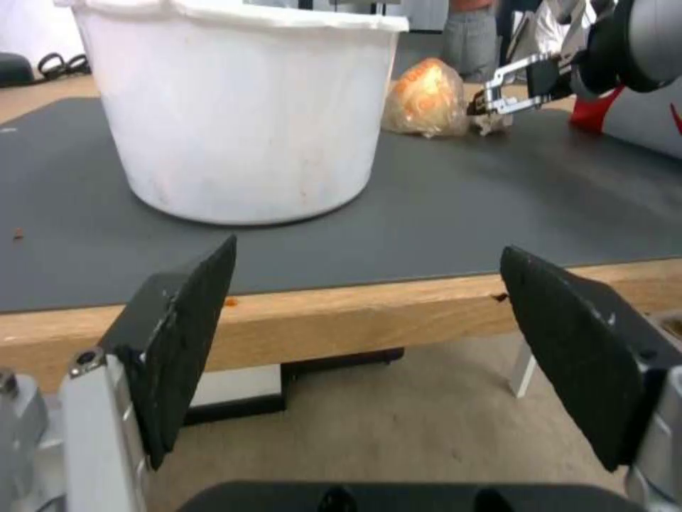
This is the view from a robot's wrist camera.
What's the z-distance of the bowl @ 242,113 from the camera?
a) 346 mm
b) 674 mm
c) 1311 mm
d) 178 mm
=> d)
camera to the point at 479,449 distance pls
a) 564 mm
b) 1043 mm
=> b)
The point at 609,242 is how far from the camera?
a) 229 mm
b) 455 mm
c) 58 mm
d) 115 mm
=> a)
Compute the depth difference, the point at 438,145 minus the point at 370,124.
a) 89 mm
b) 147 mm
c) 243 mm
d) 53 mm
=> b)
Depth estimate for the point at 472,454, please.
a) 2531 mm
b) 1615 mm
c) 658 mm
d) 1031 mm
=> d)
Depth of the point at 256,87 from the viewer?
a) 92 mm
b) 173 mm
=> b)
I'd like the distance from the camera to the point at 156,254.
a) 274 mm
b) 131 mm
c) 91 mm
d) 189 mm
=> d)
